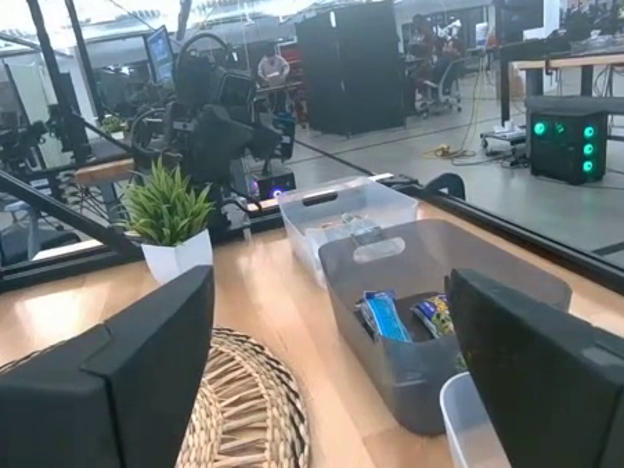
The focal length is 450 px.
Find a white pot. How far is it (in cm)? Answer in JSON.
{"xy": [172, 261], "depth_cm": 57.4}
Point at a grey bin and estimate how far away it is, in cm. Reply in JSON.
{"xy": [411, 369], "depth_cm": 28.9}
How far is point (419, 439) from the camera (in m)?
0.304
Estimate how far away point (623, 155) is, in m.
3.419
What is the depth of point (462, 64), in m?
5.042
